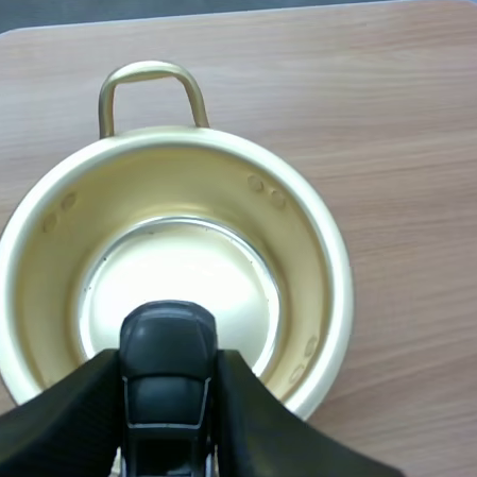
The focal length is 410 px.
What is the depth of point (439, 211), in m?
0.29
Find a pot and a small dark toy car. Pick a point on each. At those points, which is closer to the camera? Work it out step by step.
Pot: pixel (17, 223), depth ~ 19.1 cm
Small dark toy car: pixel (168, 390), depth ~ 10.5 cm
Depths: 10.5 < 19.1
Answer: small dark toy car
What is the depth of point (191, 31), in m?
0.33
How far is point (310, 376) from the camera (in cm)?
17.7
